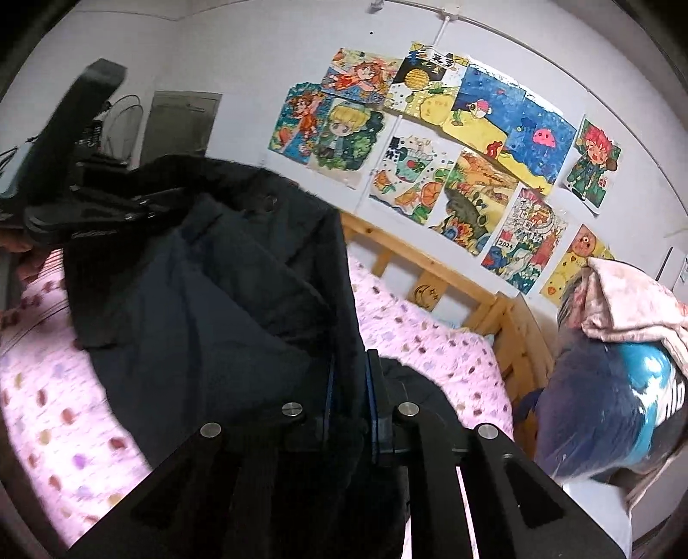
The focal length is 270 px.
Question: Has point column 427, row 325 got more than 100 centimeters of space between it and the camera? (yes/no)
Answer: No

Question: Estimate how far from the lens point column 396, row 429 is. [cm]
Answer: 6.9

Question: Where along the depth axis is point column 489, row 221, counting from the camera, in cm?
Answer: 90.5

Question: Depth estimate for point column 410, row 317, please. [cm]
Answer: 59.0

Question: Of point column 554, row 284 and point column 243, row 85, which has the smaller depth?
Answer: point column 554, row 284

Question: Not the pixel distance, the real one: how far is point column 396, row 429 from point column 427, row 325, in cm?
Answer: 56.3

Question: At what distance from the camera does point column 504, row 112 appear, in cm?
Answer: 70.2

